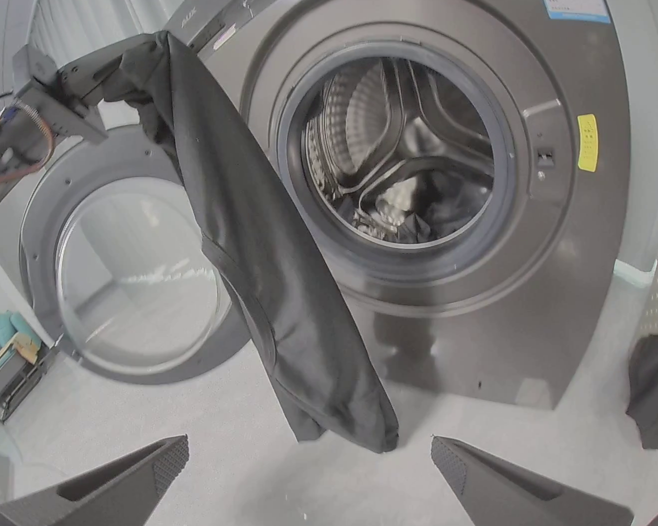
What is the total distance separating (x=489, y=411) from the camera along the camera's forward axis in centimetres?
43.4

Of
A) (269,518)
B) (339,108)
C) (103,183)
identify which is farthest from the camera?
(339,108)

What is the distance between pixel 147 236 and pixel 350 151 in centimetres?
51.4

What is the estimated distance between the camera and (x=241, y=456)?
498mm

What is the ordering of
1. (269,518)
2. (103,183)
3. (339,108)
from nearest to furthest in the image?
(103,183) → (269,518) → (339,108)

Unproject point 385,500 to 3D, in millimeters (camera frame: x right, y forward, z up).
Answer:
(115, 347, -423)

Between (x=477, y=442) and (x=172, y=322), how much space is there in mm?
625

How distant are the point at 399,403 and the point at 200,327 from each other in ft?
1.508

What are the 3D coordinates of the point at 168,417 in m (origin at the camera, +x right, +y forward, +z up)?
(-0.530, 0.659, -0.496)

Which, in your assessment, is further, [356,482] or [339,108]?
[339,108]

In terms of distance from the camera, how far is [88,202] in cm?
29.5

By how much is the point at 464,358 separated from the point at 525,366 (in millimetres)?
108

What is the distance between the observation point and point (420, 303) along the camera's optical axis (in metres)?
0.421

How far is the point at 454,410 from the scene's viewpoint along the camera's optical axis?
0.466 meters

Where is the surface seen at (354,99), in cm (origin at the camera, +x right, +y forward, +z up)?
(6.4, 57.9, 38.8)

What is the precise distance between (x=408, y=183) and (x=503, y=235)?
382mm

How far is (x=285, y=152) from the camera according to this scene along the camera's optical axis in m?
0.385

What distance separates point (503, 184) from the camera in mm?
269

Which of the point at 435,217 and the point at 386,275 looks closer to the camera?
the point at 386,275

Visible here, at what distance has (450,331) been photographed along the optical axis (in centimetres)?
40.8

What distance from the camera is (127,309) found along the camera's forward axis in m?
0.363

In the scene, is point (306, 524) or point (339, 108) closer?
point (306, 524)

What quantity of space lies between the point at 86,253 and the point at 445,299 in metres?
0.571
